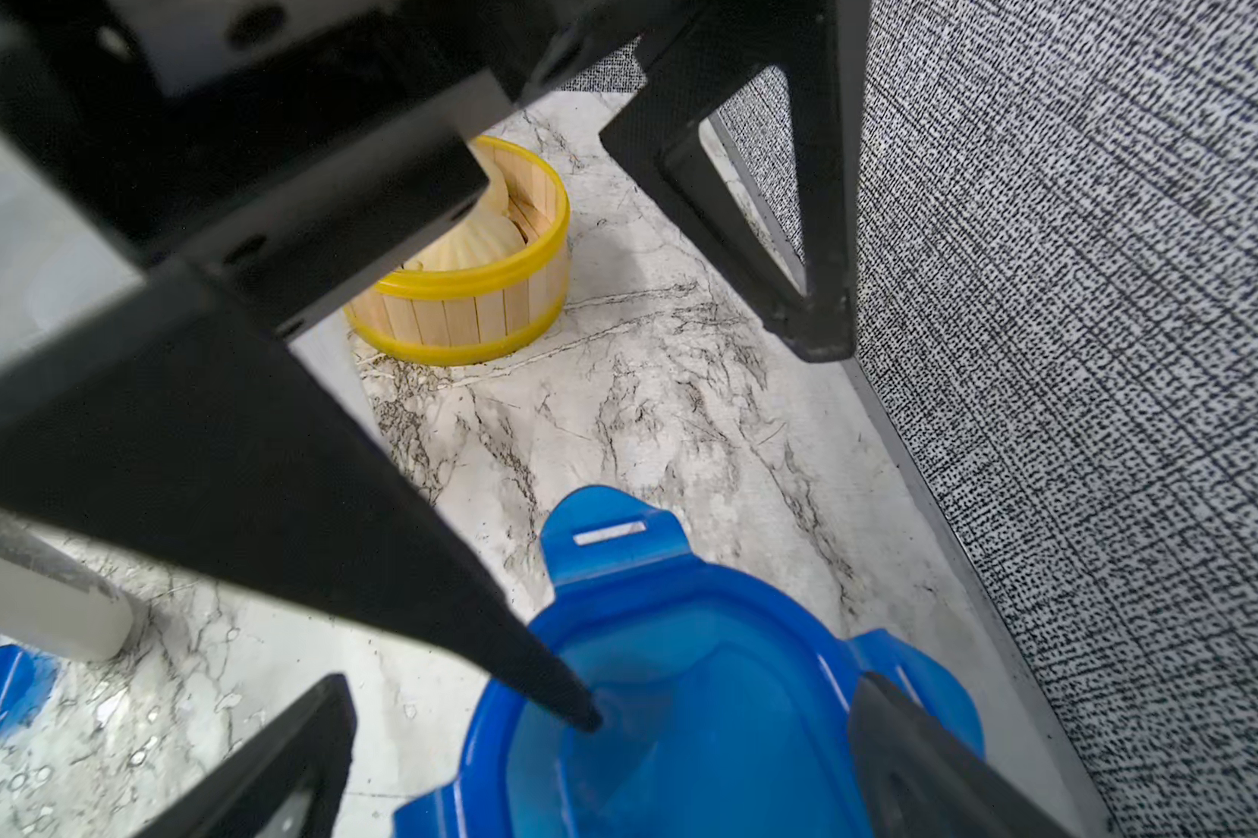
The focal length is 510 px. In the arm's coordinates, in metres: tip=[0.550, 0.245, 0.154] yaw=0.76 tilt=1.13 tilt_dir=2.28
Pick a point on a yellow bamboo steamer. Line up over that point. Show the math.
Yellow bamboo steamer: at (463, 316)
Going straight down, the gripper lands at: (566, 781)
Error right in the image: about -0.075 m
Error up in the image: about 0.211 m
Image right, in the arm's axes = (cos(yaw), sin(yaw)) = (cos(0.76), sin(0.76)) = (0.725, 0.689)
Image up, in the arm's axes = (-sin(yaw), cos(yaw)) = (-0.689, 0.725)
Move = error right * image right + error up * image up = -0.075 * (0.725, 0.689) + 0.211 * (-0.689, 0.725) = (-0.200, 0.101) m
Target = tip + move = (0.550, 0.245) + (-0.200, 0.101) = (0.350, 0.346) m
Distance to move = sqrt((-0.200)^2 + 0.101^2) = 0.224 m
Lined up before the move (within 0.02 m)? 0.224 >= 0.02, so no
